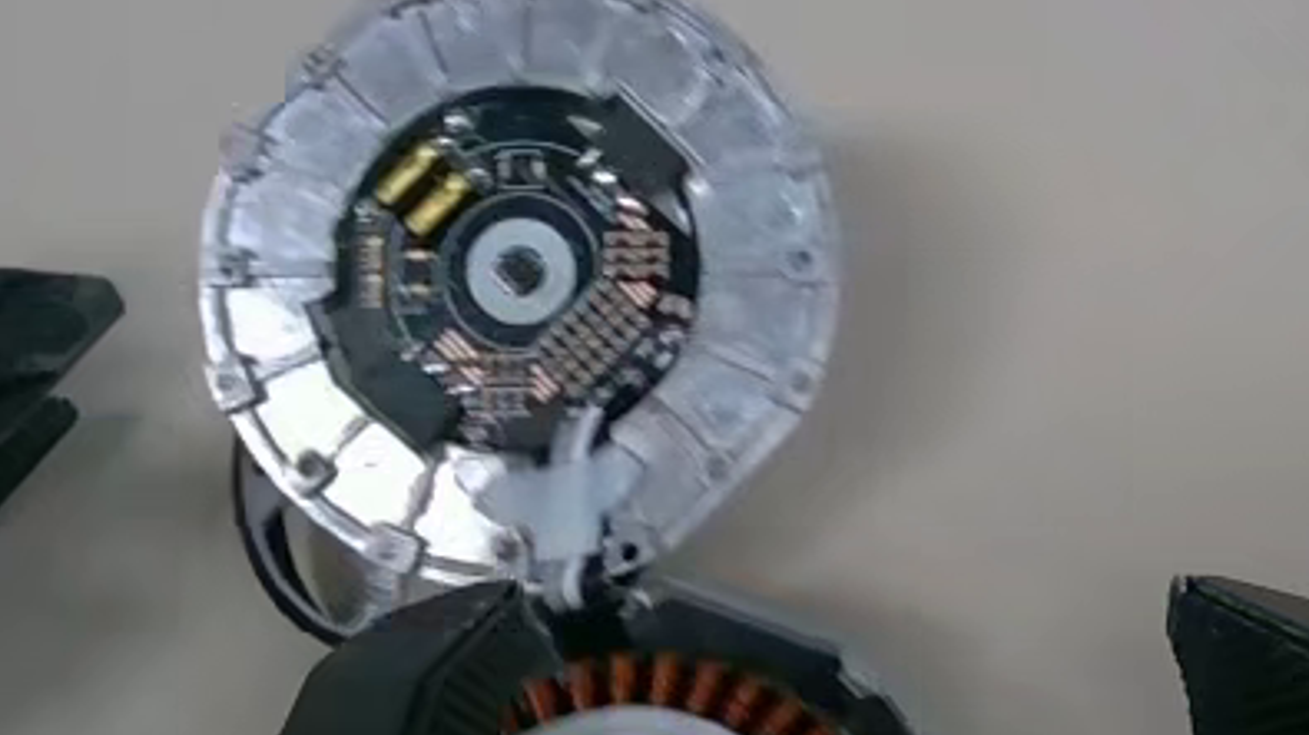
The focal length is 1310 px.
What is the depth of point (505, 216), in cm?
18.3
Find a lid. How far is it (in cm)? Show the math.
Pixel: (521, 249)
Edges: (288, 502), (743, 48)
Size in the image = sqrt((743 - 288)^2 + (502 - 48)^2) = 643 px
Physical size ≈ 8.8 cm
Depth = focal length * physical size / size in the image = 1310 * 8.8 / 643 = 17.9 cm
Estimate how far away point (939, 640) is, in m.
0.190
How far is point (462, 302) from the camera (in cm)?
18.4
